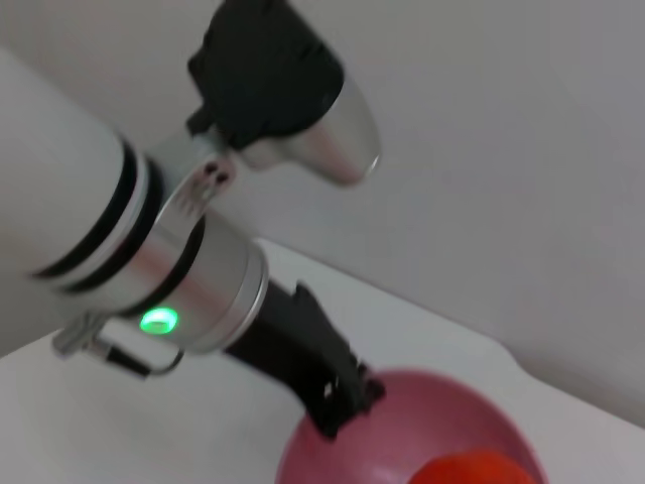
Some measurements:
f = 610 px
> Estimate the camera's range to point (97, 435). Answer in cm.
It's 53.2 centimeters away.
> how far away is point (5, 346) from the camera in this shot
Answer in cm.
The camera is 106.6 centimeters from point (5, 346).
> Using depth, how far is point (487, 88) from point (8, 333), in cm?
The distance is about 92.4 centimeters.
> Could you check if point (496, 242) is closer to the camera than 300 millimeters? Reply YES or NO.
NO
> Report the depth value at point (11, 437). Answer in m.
Roughly 0.537 meters from the viewpoint.
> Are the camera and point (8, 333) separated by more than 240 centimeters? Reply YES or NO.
NO
